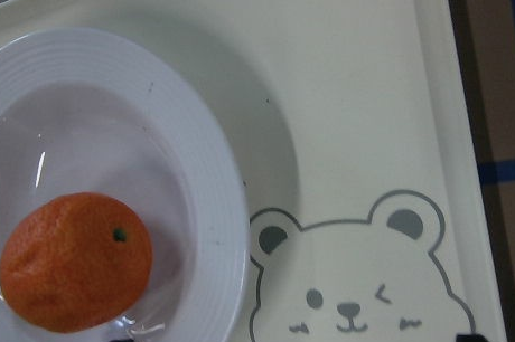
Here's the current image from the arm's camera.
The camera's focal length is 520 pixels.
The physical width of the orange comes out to 7.8 centimeters.
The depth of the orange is 25.4 centimeters.
